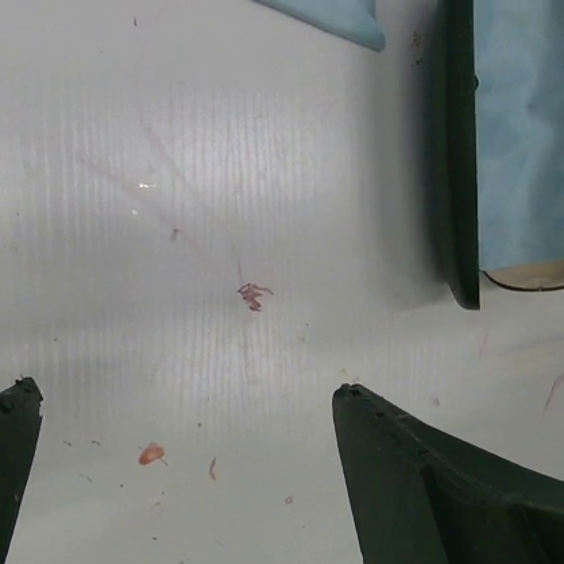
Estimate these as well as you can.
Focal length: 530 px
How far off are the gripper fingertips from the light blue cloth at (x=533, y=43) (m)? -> 0.260
